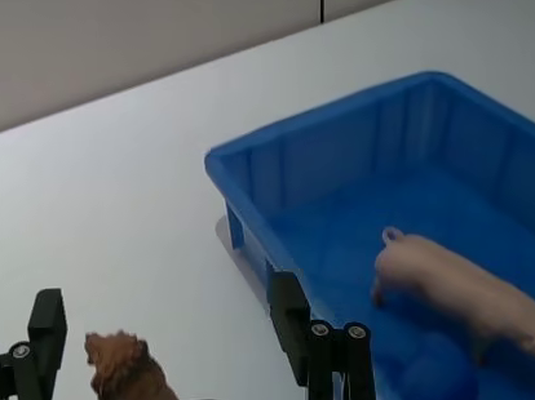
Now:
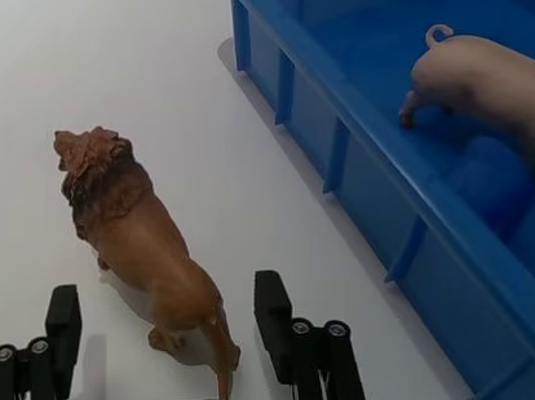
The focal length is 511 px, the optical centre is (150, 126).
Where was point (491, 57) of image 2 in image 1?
[434, 259]
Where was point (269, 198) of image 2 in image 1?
[264, 376]
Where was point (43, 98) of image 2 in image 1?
[64, 275]
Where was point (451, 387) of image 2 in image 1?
out of view
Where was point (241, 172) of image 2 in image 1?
[238, 350]
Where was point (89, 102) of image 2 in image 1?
[105, 279]
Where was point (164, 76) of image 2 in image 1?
[170, 254]
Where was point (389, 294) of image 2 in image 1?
out of view
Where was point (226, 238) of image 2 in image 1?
out of view
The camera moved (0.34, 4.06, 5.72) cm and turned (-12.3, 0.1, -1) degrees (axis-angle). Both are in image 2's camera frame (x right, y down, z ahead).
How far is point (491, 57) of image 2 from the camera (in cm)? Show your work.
Same point in image 1: (434, 259)
Lens distortion: small
Without the rotation = (434, 259) rotated by (12.3, -0.1, 1) degrees = (422, 151)
Disparity in y = 151 - 57 = 94 px
Pixels from centre = 151 - 126 = 25 px
Depth = (focal length * move down - pixels from centre * move ahead) / disparity = (511 * 4.06 - 25 * 5.72) / 94 = (2074.66 - 143) / 94 = 1931.66 / 94 = 20.5 cm
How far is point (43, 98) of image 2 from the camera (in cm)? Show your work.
Same point in image 1: (64, 275)
Lens distortion: small
Without the rotation = (64, 275) rotated by (12.3, -0.1, 1) degrees = (65, 160)
Disparity in y = 160 - 98 = 62 px
Pixels from centre = 160 - 126 = 34 px
Depth = (focal length * move down - pixels from centre * move ahead) / disparity = (511 * 4.06 - 34 * 5.72) / 62 = (2074.66 - 194.48) / 62 = 1880.18 / 62 = 30.3 cm
